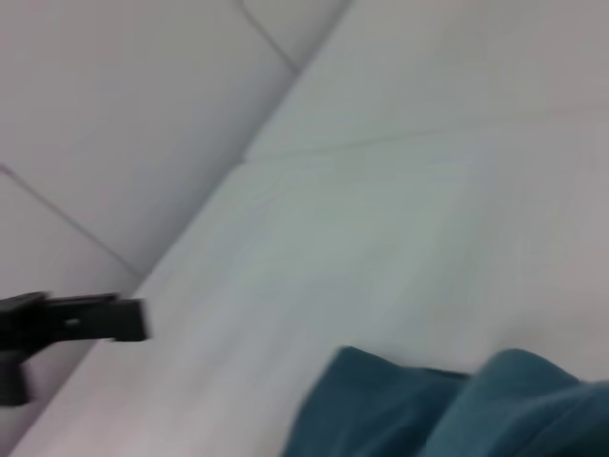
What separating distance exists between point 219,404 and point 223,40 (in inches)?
22.34

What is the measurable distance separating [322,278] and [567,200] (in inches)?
7.95

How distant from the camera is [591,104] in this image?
1.311ft

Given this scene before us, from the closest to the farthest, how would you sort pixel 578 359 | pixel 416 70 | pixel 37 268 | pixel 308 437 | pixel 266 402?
pixel 578 359
pixel 308 437
pixel 266 402
pixel 416 70
pixel 37 268

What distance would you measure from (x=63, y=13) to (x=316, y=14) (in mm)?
386

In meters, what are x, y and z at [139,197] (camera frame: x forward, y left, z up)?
(0.796, 0.235, 0.047)

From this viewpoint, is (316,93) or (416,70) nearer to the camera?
(416,70)

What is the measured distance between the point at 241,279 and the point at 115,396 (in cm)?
17.6

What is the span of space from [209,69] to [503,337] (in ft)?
2.11

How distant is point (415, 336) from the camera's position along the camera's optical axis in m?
0.37

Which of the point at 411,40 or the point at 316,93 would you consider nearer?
the point at 411,40

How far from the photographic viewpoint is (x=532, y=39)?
0.51 m

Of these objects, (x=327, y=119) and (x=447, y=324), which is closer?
(x=447, y=324)

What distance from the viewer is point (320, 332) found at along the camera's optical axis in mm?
435

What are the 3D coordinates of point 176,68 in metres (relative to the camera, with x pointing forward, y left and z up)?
(0.809, 0.186, 0.228)

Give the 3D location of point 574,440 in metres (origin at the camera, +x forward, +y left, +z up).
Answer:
(0.238, -0.108, -0.085)

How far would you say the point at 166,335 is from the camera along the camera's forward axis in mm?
605

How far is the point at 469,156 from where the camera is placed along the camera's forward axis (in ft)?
1.49

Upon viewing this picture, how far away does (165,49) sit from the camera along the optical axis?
79.7 cm

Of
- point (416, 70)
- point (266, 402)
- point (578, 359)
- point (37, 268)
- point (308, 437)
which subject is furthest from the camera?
point (37, 268)

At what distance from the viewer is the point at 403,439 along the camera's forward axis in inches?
11.90

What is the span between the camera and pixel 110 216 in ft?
2.55

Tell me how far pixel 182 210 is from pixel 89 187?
12.9 cm
